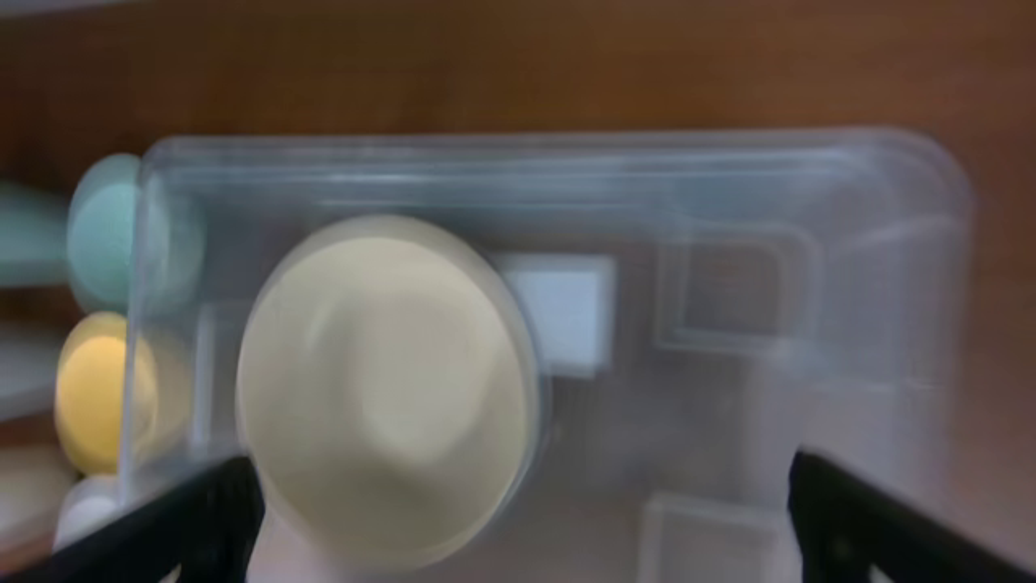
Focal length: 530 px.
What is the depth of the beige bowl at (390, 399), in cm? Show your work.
True span: about 19.0 cm
Edge pixels: (250, 445), (529, 337)
Apparent span = sqrt((529 - 250)^2 + (445 - 337)^2) = 299 px
Depth = focal length * true span / apparent span = 530 * 19.0 / 299 = 33.7 cm
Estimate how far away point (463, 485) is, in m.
0.322
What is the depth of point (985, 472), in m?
0.272
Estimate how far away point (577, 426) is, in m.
0.342
